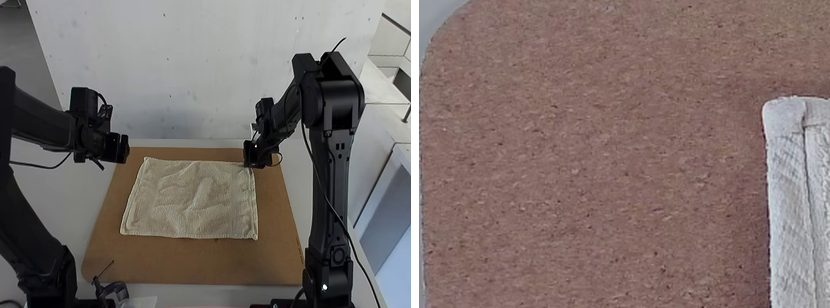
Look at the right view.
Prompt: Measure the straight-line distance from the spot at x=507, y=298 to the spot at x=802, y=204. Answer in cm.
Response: The spot at x=507, y=298 and the spot at x=802, y=204 are 9 centimeters apart.

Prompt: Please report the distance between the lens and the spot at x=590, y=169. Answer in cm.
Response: The z-distance from the camera to the spot at x=590, y=169 is 24 centimeters.

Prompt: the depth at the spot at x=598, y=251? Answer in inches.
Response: The z-distance from the camera to the spot at x=598, y=251 is 9 inches.

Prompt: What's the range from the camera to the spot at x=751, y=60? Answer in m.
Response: In this image, the depth of the spot at x=751, y=60 is roughly 0.26 meters.

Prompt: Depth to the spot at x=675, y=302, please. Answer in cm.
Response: The depth of the spot at x=675, y=302 is 23 centimeters.

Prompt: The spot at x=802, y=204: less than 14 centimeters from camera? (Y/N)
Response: N.

